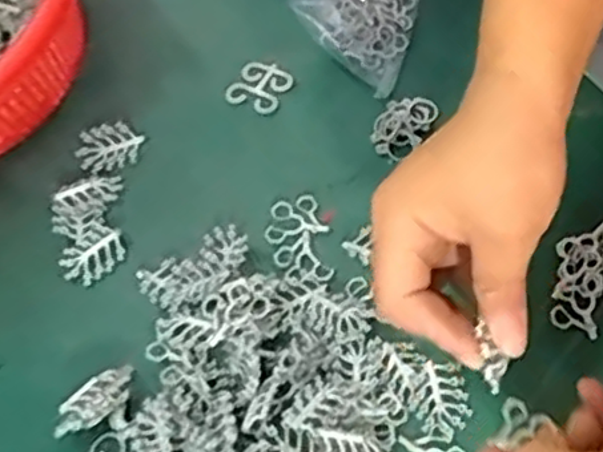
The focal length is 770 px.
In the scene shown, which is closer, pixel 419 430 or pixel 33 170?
pixel 419 430

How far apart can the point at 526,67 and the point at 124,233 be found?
0.281m

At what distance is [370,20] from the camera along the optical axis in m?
0.500

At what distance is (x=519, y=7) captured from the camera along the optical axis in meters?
0.298

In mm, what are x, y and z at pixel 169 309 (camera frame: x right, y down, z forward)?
(-66, 43, 456)

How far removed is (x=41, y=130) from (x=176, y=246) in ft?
0.423

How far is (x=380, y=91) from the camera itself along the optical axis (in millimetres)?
488

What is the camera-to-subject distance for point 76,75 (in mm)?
536

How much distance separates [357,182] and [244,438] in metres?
0.154

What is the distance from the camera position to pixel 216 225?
47.7cm

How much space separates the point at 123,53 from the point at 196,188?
0.385ft

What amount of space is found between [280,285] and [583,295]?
166mm

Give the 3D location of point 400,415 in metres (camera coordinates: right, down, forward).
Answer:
(0.053, 0.095, 0.403)

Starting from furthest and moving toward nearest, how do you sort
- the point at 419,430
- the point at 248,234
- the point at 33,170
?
1. the point at 33,170
2. the point at 248,234
3. the point at 419,430

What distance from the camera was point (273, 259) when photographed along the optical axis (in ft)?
1.511

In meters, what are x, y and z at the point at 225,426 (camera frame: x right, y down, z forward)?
(-0.032, 0.095, 0.406)

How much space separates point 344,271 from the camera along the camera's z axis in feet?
1.466

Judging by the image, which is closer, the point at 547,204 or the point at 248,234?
the point at 547,204

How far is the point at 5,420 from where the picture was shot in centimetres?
46.4

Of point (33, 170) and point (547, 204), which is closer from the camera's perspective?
point (547, 204)

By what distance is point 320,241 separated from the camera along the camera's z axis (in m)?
0.458

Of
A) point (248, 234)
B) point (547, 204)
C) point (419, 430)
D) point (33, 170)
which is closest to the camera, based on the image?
point (547, 204)

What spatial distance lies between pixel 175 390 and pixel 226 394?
0.084ft
